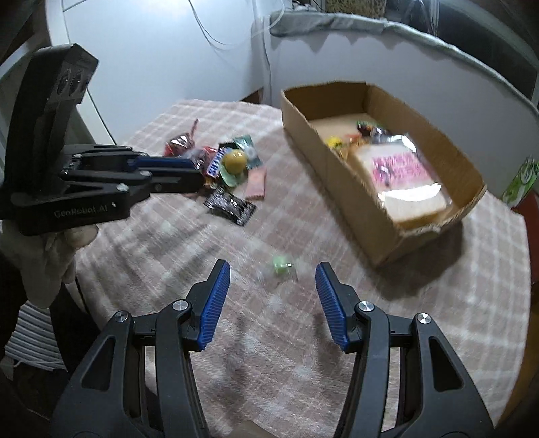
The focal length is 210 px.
quick one: x, y, z of the small packet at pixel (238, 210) from the camera in metres? axes x right, y down, z forward.

[-0.033, -0.002, 0.213]

